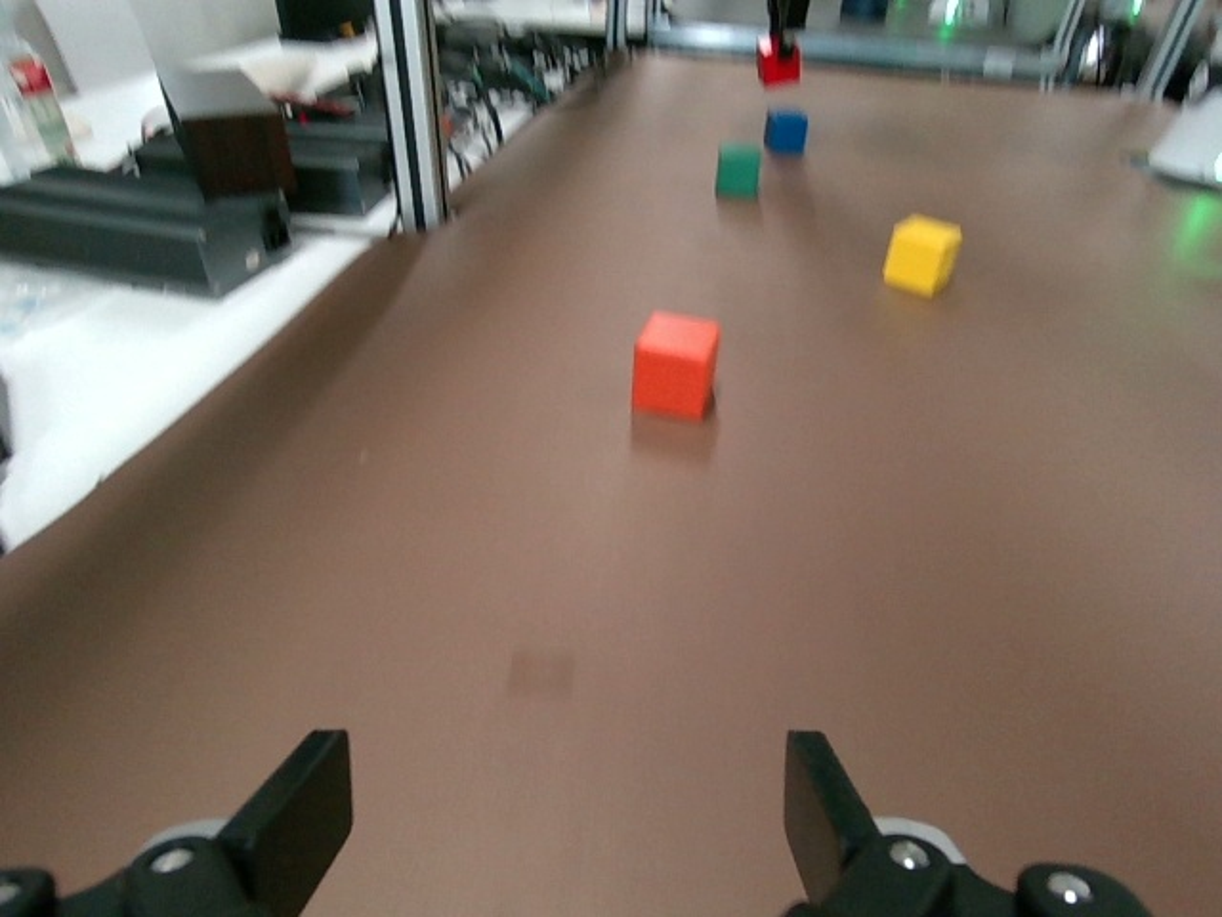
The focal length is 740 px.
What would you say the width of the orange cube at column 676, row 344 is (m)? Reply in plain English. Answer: The breadth of the orange cube at column 676, row 344 is about 0.052 m.
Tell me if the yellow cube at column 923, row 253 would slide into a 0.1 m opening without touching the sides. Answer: Yep.
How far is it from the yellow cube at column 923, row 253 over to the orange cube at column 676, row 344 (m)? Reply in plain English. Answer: The yellow cube at column 923, row 253 and the orange cube at column 676, row 344 are 0.341 m apart.
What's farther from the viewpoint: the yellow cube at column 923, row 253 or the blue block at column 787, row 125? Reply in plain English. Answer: Of the yellow cube at column 923, row 253 and the blue block at column 787, row 125, the one sitting further away is the blue block.
